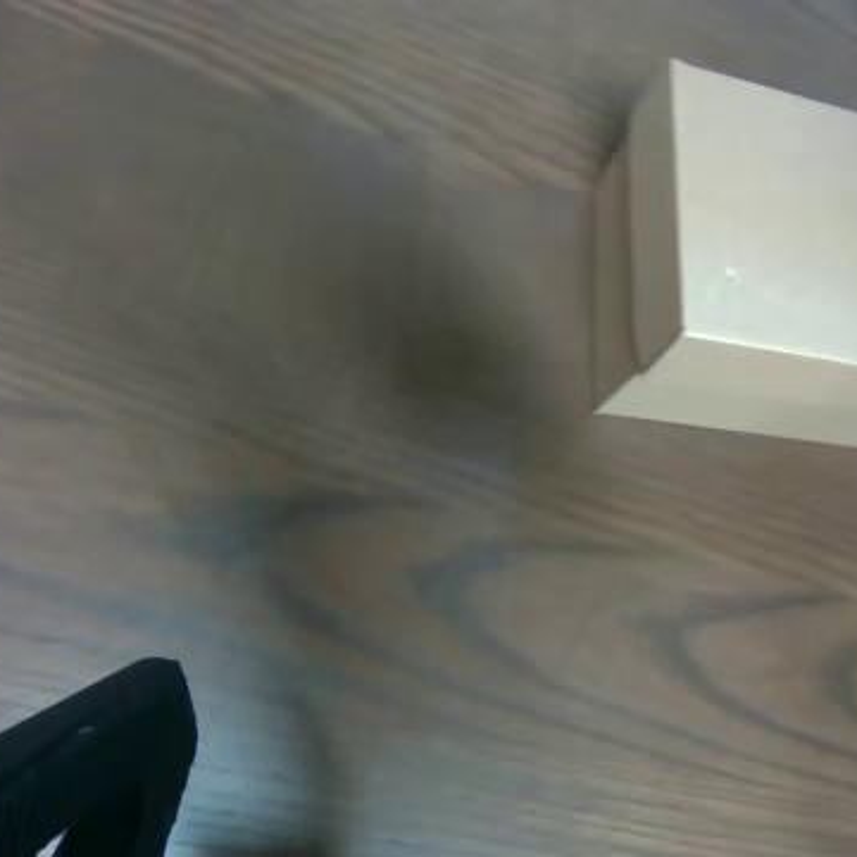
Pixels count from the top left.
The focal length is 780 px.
Operator: How far do the arm's fingertips sit from the box seen at <824, 301>?
[A] 10 inches
[B] 16 inches
Robot: A
